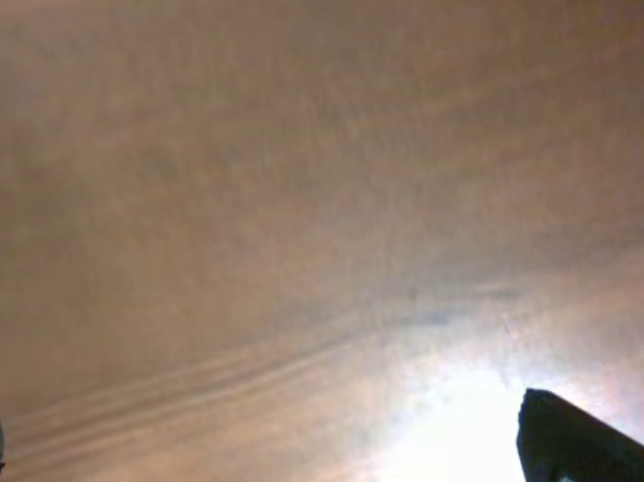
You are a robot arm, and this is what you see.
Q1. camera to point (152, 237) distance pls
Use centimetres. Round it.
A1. Measured from the camera, point (152, 237) is 30 cm away.

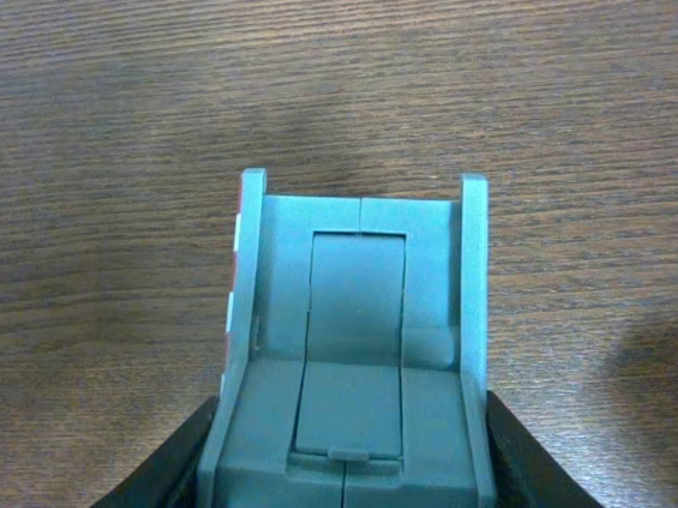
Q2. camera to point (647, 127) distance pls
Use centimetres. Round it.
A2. Measured from the camera, point (647, 127) is 15 cm away.

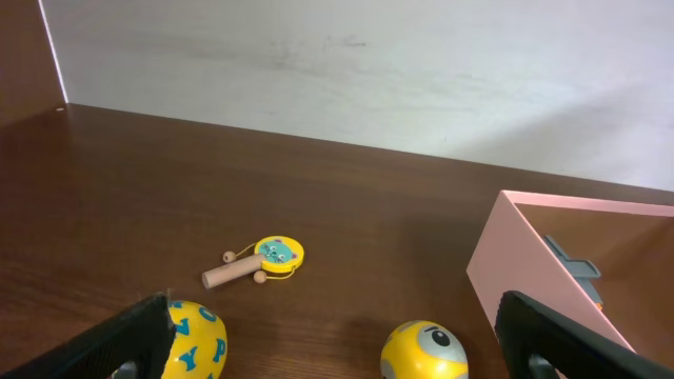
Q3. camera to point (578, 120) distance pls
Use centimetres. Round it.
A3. Measured from the camera, point (578, 120) is 57 cm away.

